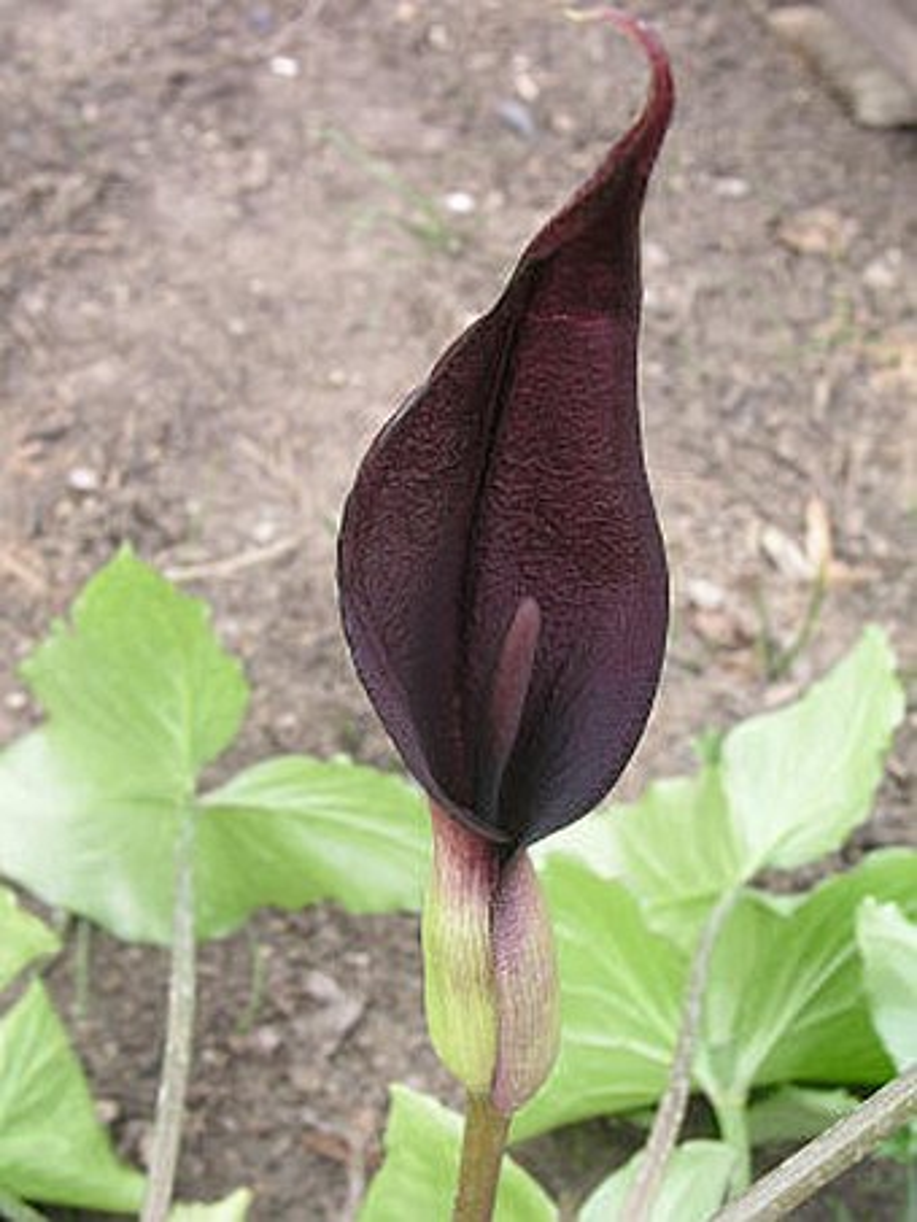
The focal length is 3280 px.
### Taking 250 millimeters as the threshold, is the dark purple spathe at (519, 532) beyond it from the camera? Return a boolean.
True

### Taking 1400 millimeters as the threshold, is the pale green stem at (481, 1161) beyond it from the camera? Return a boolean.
False

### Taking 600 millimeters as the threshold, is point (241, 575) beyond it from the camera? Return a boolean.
True

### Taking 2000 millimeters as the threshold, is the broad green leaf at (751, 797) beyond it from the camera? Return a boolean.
False

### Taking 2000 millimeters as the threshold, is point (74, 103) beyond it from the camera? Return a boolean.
False

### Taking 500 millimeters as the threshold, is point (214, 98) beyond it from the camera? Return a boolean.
True

